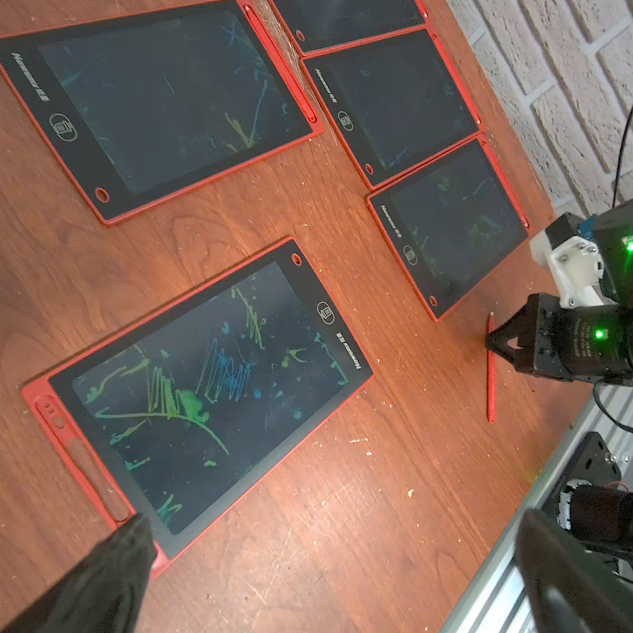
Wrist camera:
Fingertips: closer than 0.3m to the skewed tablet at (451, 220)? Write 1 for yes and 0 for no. 0
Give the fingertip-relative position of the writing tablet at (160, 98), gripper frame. Left 0.146m, then up 0.097m, then forward 0.285m.
